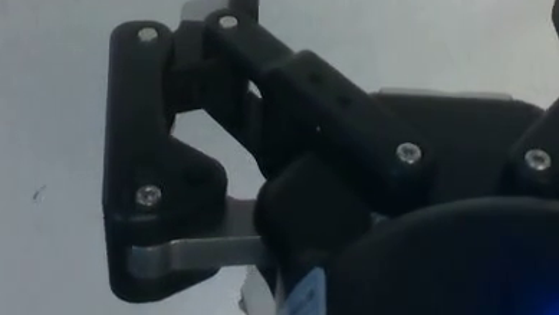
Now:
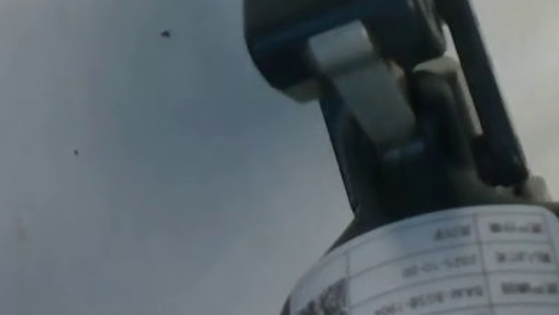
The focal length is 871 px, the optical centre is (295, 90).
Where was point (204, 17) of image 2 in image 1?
out of view
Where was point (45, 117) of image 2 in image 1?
out of view
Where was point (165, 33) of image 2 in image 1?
out of view
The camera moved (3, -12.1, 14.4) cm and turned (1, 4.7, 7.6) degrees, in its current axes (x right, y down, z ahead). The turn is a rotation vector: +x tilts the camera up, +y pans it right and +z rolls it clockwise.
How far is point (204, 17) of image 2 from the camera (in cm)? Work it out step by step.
Match in image 1: out of view, so can't triangulate
Depth by eye: about 30.9 cm
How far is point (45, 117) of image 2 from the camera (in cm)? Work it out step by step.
Match in image 1: out of view, so can't triangulate
Depth by eye: about 32.1 cm
